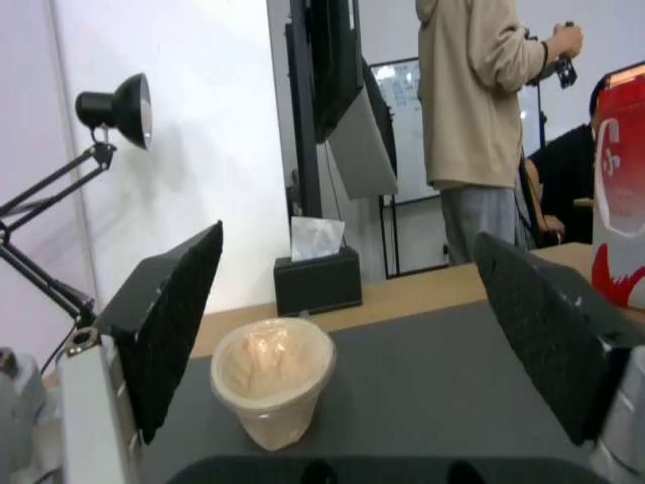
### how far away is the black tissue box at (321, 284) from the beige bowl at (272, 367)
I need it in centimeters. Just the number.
29.0

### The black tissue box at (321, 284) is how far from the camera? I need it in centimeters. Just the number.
75.3

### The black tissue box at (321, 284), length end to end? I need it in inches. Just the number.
7.7

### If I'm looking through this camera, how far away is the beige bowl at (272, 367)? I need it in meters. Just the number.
0.479

